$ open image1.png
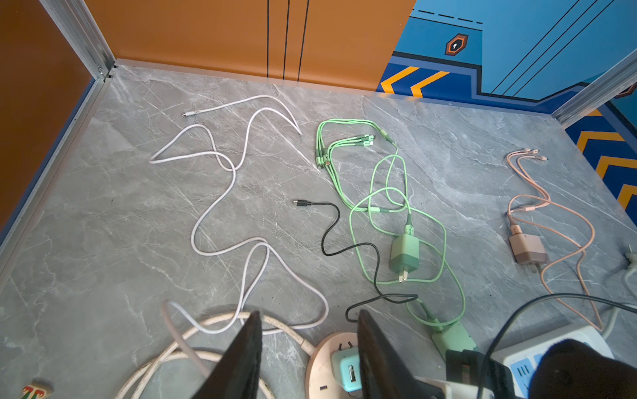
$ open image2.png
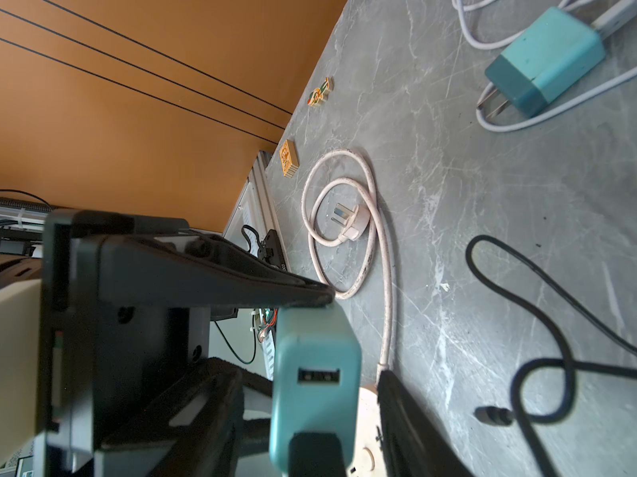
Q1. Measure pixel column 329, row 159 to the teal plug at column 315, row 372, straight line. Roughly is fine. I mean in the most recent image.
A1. Somewhere around 331mm.

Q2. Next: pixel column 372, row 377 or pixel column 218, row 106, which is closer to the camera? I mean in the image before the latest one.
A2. Pixel column 372, row 377 sits closer.

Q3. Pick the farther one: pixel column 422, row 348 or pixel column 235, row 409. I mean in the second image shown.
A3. I'd go with pixel column 422, row 348.

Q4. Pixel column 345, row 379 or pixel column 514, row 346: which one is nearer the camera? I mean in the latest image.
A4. Pixel column 345, row 379.

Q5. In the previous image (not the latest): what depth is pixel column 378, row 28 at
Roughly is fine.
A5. Looks like 460mm.

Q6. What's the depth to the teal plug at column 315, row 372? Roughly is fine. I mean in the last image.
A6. Close to 79mm.

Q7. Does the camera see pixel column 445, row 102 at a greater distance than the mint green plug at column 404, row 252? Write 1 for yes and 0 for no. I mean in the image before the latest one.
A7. 1

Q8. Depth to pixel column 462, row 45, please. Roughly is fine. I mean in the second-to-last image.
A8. Approximately 496mm.

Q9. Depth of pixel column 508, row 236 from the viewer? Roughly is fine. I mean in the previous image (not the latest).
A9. It's roughly 417mm from the lens.

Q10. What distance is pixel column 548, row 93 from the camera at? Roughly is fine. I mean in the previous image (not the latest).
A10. Looks like 624mm.

